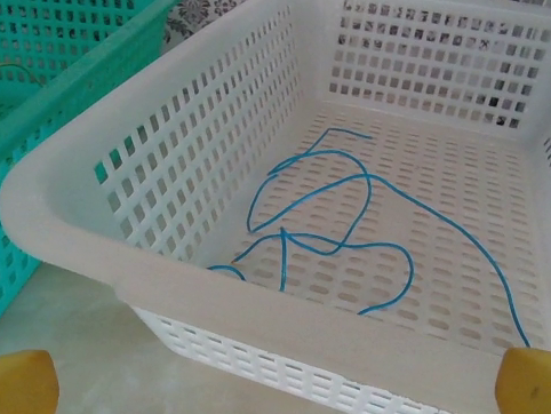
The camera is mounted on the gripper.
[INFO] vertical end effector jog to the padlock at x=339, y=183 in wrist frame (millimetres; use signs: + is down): No padlock visible
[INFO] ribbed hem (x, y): Not in this picture
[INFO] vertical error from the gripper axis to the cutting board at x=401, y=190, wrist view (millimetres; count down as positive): Not visible
